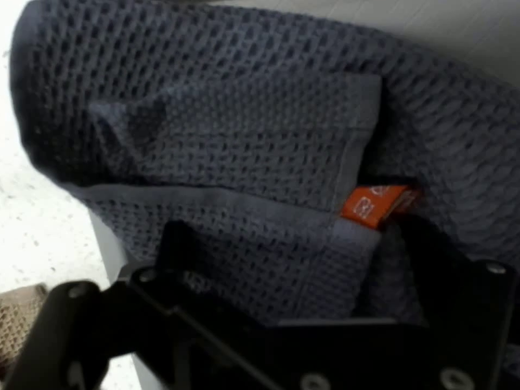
Q: From the viewpoint of the camera, is the dark grey knitted cloth located at (204, 111) to the right or left of the red tag?
A: Left
Q: Should the red tag go down or up in the frame in order to reach the dark grey knitted cloth located at (204, 111)?
A: Up
Q: Does the red tag come in wider than 2.9 cm? Return a boolean.
A: False
